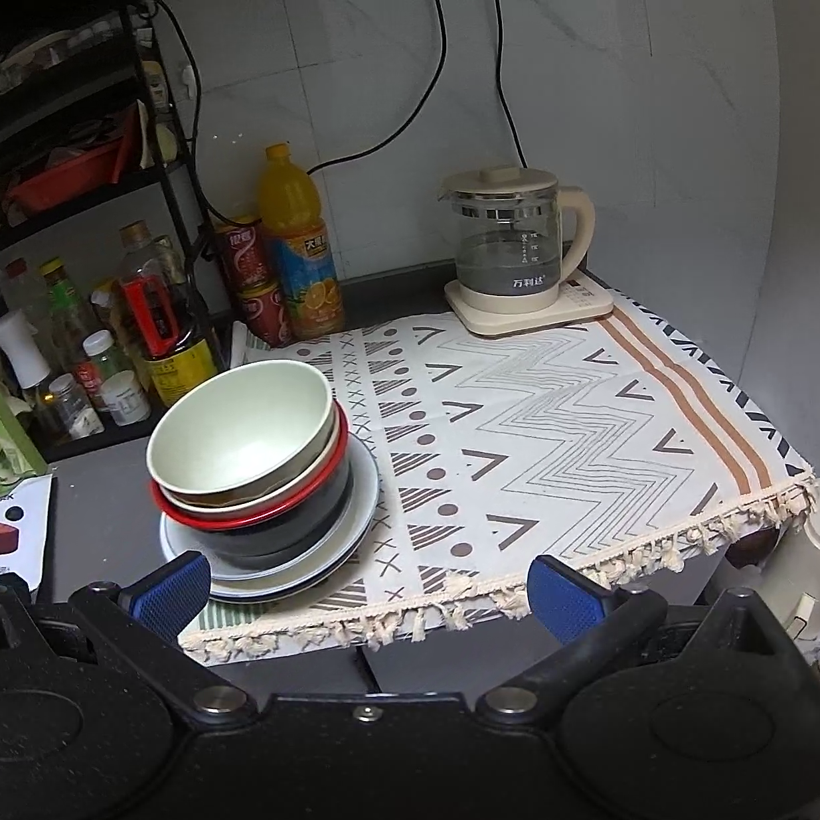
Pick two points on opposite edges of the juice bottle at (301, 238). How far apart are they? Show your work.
Actual size: about 7.4 cm
Opposite edges: (271, 246), (327, 232)
Apparent size = sqrt((327 - 271)^2 + (246 - 232)^2) = 58 px
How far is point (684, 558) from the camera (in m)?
0.368
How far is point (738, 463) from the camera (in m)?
0.393
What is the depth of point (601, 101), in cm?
58.4
